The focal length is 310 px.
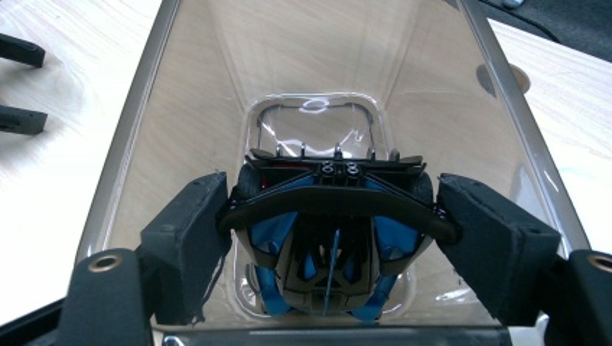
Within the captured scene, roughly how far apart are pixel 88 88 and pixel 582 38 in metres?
1.684

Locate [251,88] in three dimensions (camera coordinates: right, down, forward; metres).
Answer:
(-0.049, -0.076, 0.284)

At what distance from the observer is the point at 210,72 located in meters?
0.216

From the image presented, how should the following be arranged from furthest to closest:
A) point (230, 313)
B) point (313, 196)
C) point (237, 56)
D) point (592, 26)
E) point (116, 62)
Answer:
point (592, 26), point (116, 62), point (237, 56), point (230, 313), point (313, 196)

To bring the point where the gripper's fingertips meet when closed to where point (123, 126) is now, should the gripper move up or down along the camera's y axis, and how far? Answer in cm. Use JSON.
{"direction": "up", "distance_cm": 2.6}

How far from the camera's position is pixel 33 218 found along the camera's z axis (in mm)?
247

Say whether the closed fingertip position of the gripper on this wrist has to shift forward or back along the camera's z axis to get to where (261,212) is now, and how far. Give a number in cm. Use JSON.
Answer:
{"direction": "back", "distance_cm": 2.9}

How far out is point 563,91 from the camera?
0.982ft

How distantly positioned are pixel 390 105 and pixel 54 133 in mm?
310

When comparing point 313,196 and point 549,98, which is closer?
point 313,196

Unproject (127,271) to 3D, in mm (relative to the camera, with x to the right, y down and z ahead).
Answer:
(-33, 19, 58)

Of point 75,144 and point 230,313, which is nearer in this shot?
point 230,313

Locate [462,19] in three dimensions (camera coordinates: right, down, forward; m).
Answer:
(0.080, -0.078, 0.159)

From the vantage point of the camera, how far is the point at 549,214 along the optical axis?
103mm

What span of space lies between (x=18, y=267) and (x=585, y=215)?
422 mm

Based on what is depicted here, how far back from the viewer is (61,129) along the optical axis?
292mm

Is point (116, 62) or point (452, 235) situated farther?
point (116, 62)

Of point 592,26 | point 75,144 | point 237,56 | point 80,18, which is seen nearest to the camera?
point 237,56

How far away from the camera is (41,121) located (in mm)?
278

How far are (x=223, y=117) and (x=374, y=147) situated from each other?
0.420 feet

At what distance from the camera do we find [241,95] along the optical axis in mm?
278

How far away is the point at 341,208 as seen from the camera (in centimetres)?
8.2

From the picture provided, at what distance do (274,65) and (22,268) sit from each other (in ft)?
0.814

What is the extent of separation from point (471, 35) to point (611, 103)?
0.247m

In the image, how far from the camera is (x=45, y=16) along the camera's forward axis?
0.377 meters

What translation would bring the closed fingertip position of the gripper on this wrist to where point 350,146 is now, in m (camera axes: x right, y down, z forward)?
(0.030, -0.029, 0.160)

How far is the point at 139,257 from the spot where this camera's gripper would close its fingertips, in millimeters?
65
